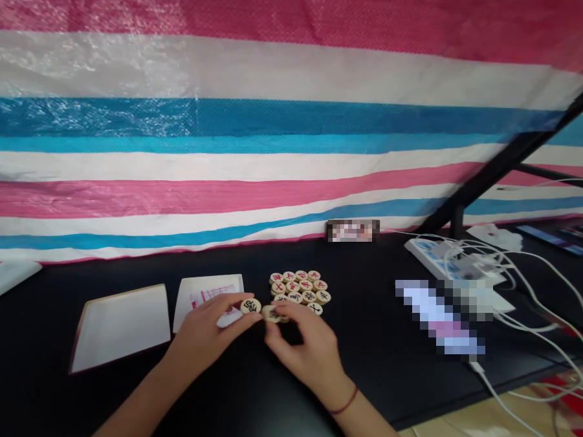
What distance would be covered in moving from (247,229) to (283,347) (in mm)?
247

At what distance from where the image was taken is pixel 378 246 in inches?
24.27

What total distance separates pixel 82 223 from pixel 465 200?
840 mm

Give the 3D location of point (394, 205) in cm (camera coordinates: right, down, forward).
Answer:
(25.6, -4.3, 57.7)

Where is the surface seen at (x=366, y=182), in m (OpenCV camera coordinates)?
(0.138, -0.092, 0.421)

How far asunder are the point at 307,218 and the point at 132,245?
1.229 ft

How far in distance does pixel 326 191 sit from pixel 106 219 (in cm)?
37.2

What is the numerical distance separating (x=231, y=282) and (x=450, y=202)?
2.078ft

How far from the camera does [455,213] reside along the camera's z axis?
63.4 centimetres

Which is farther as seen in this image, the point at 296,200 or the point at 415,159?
the point at 415,159

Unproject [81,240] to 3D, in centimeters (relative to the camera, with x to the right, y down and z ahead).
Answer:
(-37.1, 5.2, 30.2)

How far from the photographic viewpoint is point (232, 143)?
24.6 cm

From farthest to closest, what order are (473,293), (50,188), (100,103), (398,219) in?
1. (398,219)
2. (473,293)
3. (50,188)
4. (100,103)

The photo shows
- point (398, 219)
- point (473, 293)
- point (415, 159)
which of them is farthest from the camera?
point (398, 219)

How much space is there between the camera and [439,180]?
0.545 metres

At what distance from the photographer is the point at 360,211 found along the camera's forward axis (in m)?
0.562

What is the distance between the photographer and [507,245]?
74.6 centimetres

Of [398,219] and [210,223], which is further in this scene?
[398,219]

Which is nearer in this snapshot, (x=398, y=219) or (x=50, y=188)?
(x=50, y=188)

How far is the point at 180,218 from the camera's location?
0.310 metres

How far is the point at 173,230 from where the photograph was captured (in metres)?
0.321

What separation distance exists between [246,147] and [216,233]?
0.220 metres

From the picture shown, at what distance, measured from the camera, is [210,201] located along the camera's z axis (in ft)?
1.033
